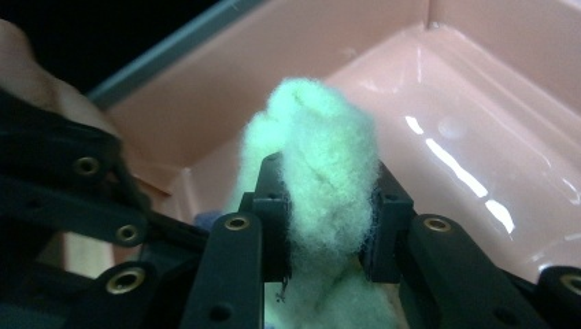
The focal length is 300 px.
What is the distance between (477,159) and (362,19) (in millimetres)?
114

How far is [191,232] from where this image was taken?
10.0cm

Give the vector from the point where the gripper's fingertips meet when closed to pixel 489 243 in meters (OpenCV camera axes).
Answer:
(0.092, 0.034, 0.037)

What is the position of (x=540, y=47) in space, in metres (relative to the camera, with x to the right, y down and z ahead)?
(0.133, -0.062, 0.157)

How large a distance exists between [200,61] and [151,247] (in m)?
0.122

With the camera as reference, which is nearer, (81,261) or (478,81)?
(81,261)

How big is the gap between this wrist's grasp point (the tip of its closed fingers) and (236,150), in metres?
0.122

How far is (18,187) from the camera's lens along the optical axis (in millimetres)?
73

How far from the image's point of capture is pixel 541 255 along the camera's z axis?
0.141 m

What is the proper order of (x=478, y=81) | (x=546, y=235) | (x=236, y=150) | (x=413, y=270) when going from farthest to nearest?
(x=236, y=150) > (x=478, y=81) > (x=546, y=235) > (x=413, y=270)

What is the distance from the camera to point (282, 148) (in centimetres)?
8.8

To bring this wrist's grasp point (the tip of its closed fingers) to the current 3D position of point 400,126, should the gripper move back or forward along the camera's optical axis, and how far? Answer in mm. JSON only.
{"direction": "forward", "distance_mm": 77}

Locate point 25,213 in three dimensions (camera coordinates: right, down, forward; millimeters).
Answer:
(-68, 13, 76)

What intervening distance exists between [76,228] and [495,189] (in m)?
0.186

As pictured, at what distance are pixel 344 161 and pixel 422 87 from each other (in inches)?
5.87

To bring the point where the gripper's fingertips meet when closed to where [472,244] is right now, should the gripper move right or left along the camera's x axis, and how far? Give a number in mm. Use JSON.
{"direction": "right", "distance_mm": 30}

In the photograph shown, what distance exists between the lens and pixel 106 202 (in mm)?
83

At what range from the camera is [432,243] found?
64 mm

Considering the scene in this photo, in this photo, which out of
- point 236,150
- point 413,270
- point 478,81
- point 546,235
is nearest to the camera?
point 413,270

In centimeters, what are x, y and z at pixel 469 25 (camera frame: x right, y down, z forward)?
(11.6, -9.0, 19.1)

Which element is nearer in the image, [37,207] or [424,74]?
[37,207]

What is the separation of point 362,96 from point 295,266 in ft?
0.506

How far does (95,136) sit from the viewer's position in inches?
3.12

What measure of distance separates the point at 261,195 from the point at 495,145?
15.5 cm

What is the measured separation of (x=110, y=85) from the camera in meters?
0.163

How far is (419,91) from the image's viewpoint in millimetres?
195

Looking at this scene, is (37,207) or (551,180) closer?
(37,207)
